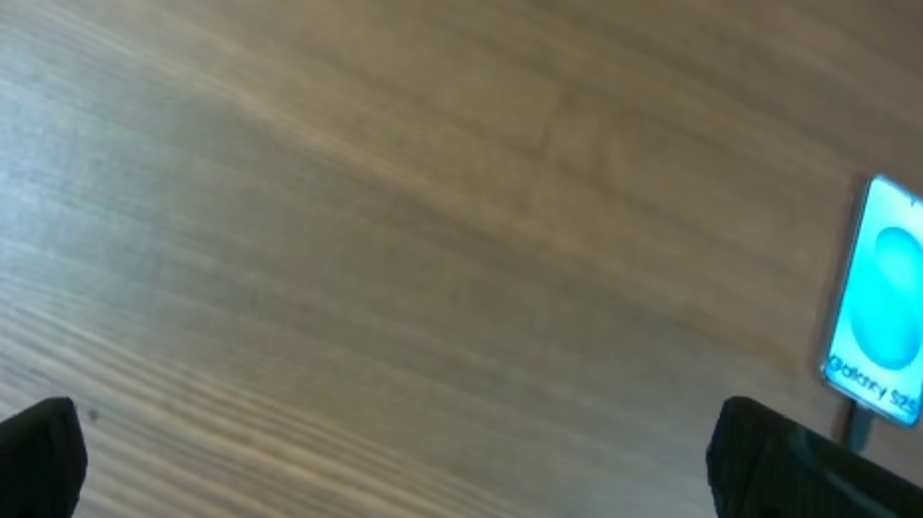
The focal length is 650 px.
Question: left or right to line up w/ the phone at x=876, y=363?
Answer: right

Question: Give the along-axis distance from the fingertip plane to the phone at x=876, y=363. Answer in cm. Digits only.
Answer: 23

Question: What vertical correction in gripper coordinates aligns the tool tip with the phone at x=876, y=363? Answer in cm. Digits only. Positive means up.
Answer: -18

